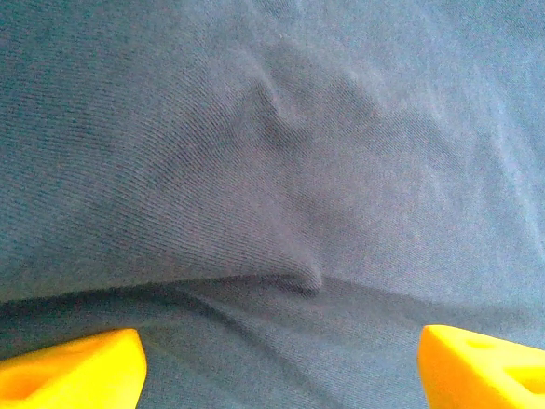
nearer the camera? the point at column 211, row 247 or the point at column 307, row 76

The point at column 211, row 247.

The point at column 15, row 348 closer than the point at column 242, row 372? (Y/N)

Y.

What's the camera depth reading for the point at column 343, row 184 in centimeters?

About 12.8 cm.

